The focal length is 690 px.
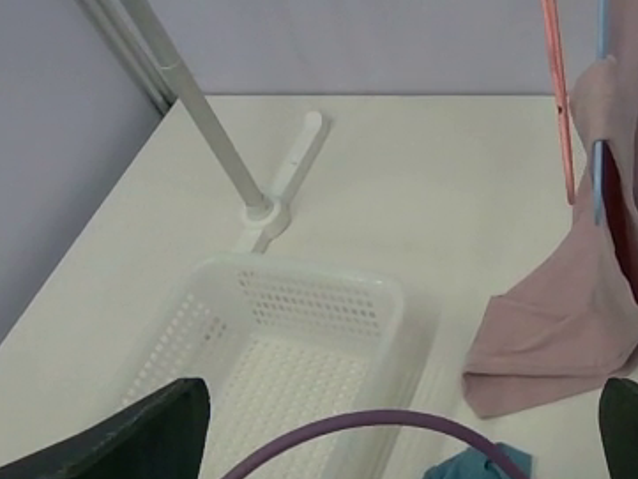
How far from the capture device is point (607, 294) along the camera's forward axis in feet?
1.64

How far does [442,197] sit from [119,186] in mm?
518

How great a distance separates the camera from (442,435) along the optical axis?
0.63m

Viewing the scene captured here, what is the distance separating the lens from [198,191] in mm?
1011

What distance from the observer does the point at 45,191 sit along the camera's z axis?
3.477 feet

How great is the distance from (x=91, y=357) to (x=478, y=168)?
0.53m

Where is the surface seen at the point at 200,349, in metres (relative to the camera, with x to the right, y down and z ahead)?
(-0.125, 0.118, 0.758)

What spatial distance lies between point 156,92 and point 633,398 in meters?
1.16

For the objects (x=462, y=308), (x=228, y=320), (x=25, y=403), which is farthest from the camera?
(x=25, y=403)

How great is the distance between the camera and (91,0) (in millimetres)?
1079

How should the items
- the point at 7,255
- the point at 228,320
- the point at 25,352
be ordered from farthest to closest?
the point at 7,255 → the point at 25,352 → the point at 228,320

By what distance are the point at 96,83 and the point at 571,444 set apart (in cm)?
88.2

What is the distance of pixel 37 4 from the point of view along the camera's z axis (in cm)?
103.0

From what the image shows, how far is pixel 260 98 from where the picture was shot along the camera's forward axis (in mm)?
1108

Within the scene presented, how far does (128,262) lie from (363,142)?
0.35 metres

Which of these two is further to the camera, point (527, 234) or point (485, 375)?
point (527, 234)

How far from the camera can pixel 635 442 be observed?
0.383ft

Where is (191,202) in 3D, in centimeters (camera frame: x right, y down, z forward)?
(-17.4, -5.0, 100.1)

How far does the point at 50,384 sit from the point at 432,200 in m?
0.52

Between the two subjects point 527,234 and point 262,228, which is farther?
point 262,228

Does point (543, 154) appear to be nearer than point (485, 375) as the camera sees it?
No

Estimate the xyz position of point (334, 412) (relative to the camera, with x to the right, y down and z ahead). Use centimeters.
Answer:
(1.6, 17.4, 68.9)

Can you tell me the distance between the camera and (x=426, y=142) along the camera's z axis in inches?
35.45
